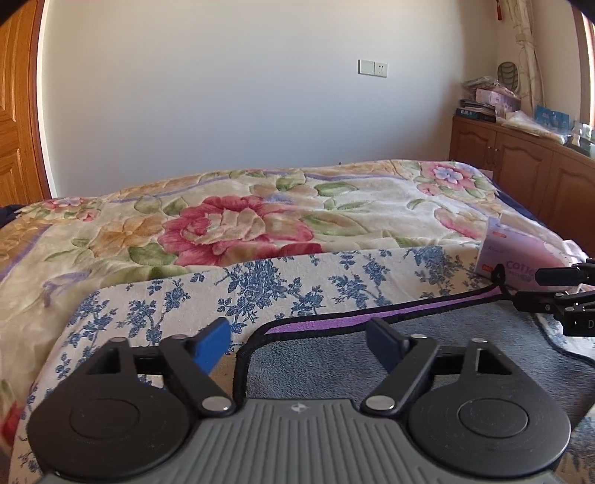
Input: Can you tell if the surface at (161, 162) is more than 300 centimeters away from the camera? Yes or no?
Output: no
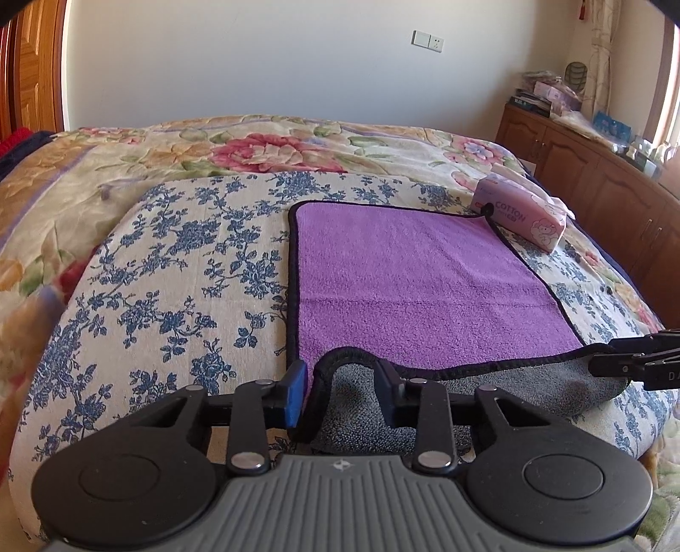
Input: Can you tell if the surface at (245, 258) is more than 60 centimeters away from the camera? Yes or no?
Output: no
